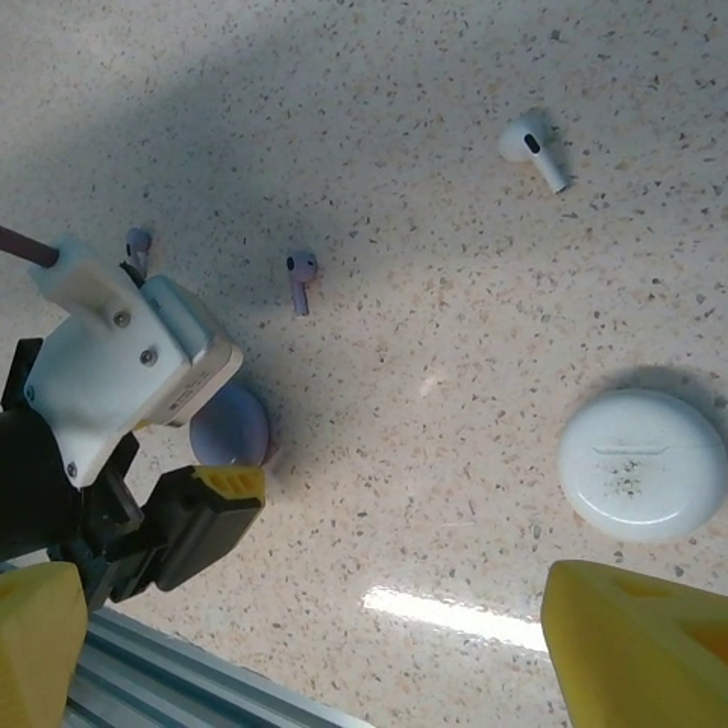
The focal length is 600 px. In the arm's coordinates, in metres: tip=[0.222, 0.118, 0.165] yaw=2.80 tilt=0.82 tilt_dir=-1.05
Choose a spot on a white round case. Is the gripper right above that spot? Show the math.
White round case: at (642, 464)
Spot straight below the gripper: (570, 481)
Gap right in the image: about 0.023 m
Gap up in the image: about 0.007 m
Image right, in the arm's axes = (cos(yaw), sin(yaw)) = (cos(2.80), sin(2.80)) = (-0.942, 0.335)
Image up, in the arm's axes = (-sin(yaw), cos(yaw)) = (-0.335, -0.942)
Move = gap right * image right + gap up * image up = 0.023 * (-0.942, 0.335) + 0.007 * (-0.335, -0.942) = (-0.024, 0.001) m
Target = tip + move = (0.222, 0.118) + (-0.024, 0.001) = (0.198, 0.119) m
Length of the move = sqrt((-0.024)^2 + 0.001^2) = 0.024 m
Lined up (within 0.02 m)? 0.024 >= 0.02, so no
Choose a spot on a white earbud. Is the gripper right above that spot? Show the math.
White earbud: at (531, 149)
Spot straight below the gripper: (570, 481)
Gap right in the image: about -0.010 m
Gap up in the image: about 0.118 m
Image right, in the arm's axes = (cos(yaw), sin(yaw)) = (cos(2.80), sin(2.80)) = (-0.942, 0.335)
Image up, in the arm's axes = (-sin(yaw), cos(yaw)) = (-0.335, -0.942)
Move = gap right * image right + gap up * image up = -0.010 * (-0.942, 0.335) + 0.118 * (-0.335, -0.942) = (-0.030, -0.115) m
Target = tip + move = (0.222, 0.118) + (-0.030, -0.115) = (0.192, 0.003) m
Length of the move = sqrt((-0.030)^2 + (-0.115)^2) = 0.119 m
Lined up (within 0.02 m)? 0.119 >= 0.02, so no
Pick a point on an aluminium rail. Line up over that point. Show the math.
Aluminium rail: at (196, 689)
Spot straight below the gripper: (570, 481)
Gap right in the image: about -0.224 m
Gap up in the image: about -0.146 m
Image right, in the arm's axes = (cos(yaw), sin(yaw)) = (cos(2.80), sin(2.80)) = (-0.942, 0.335)
Image up, in the arm's axes = (-sin(yaw), cos(yaw)) = (-0.335, -0.942)
Move = gap right * image right + gap up * image up = -0.224 * (-0.942, 0.335) + (-0.146) * (-0.335, -0.942) = (0.260, 0.062) m
Target = tip + move = (0.222, 0.118) + (0.260, 0.062) = (0.482, 0.180) m
Length of the move = sqrt(0.260^2 + 0.062^2) = 0.267 m
Lined up before moving (within 0.02 m)? 0.267 >= 0.02, so no
